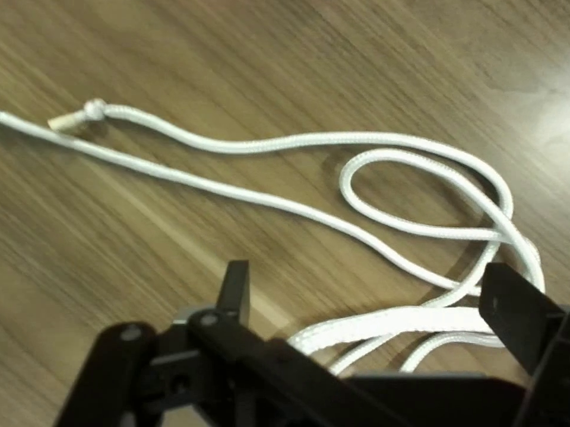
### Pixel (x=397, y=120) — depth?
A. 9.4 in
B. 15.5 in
A. 9.4 in

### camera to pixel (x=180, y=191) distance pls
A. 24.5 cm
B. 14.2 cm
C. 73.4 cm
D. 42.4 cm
A. 24.5 cm

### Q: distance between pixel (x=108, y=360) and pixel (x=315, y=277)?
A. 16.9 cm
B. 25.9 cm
A. 16.9 cm

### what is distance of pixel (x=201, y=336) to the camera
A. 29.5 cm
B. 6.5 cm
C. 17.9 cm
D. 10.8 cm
D. 10.8 cm

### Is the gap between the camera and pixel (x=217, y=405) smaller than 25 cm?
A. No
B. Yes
B. Yes

